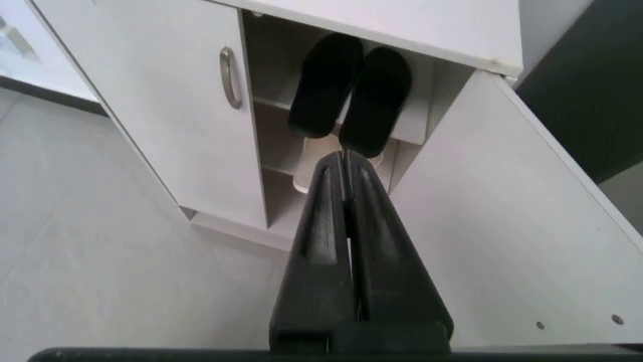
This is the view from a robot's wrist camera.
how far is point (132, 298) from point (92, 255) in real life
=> My estimate is 18.2 cm.
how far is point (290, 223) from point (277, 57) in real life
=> My estimate is 44.3 cm.
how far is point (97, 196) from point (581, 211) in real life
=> My estimate is 118.6 cm.
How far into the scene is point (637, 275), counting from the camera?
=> Depth: 25.2 cm.
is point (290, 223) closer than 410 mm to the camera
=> nope
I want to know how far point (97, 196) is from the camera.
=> 103.3 cm, roughly.
